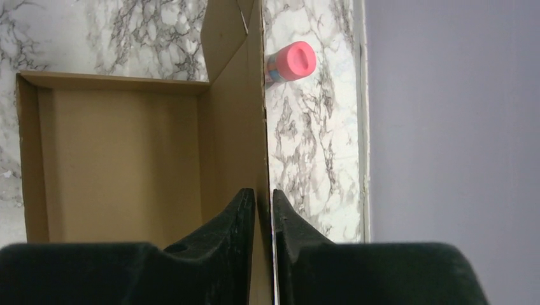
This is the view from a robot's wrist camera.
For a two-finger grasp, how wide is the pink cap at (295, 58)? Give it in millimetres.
roughly 47 millimetres
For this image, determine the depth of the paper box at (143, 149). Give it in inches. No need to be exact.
roughly 14 inches
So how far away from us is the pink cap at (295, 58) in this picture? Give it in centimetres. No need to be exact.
roughly 32 centimetres
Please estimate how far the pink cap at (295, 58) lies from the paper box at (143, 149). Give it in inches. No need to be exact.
roughly 9 inches
